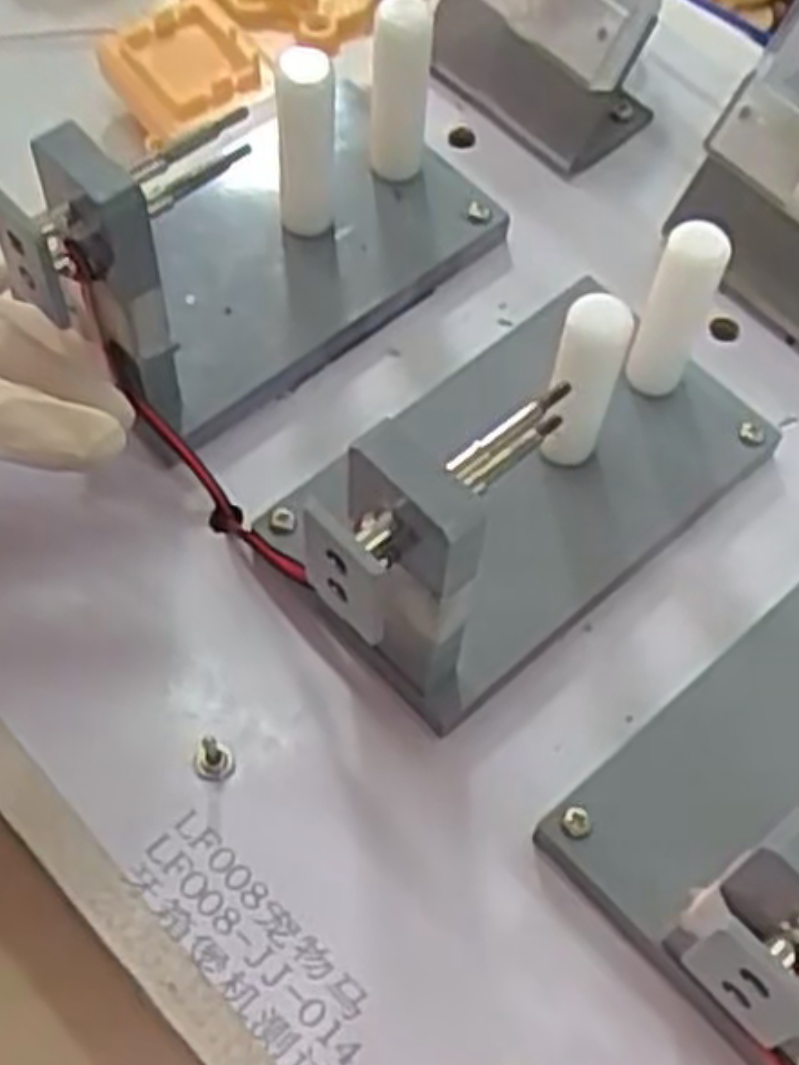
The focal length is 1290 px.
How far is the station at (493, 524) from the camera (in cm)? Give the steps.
Edges: (354, 651), (692, 362)
Real size: about 9.7 cm
Apparent size = sqrt((692 - 354)^2 + (651 - 362)^2) = 445 px
Distance = focal length * real size / apparent size = 1290 * 9.7 / 445 = 28.1 cm
